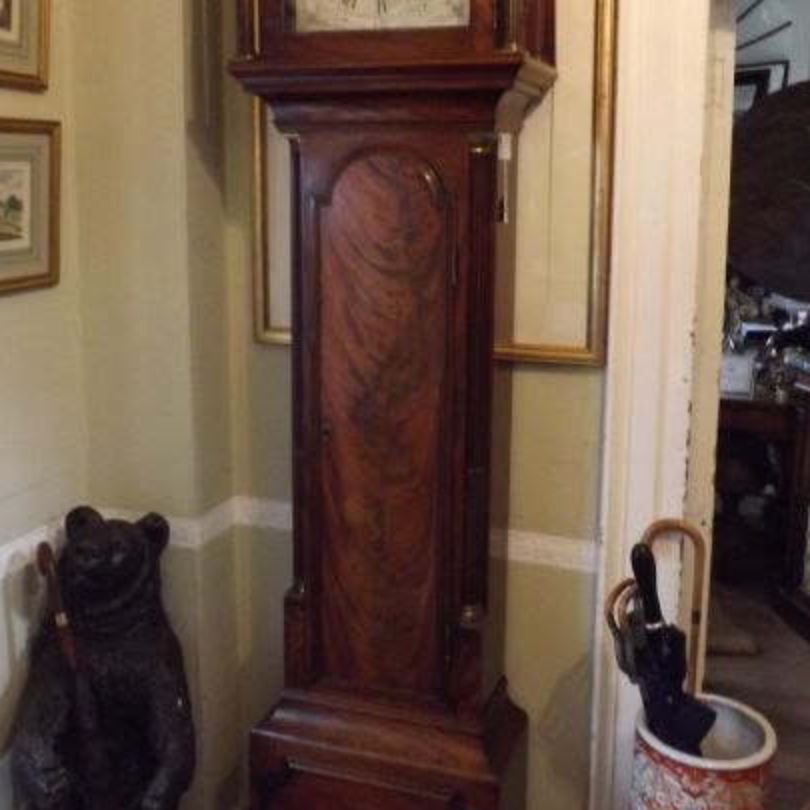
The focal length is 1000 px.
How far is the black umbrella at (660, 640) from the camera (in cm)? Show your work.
Edges: (630, 559), (701, 748)
True size ≈ 29.5 cm
Apparent size = √((701 - 630)² + (748 - 559)²) = 202 px
Distance = focal length × true size / apparent size = 1000 × 29.5 / 202 = 146.0 cm
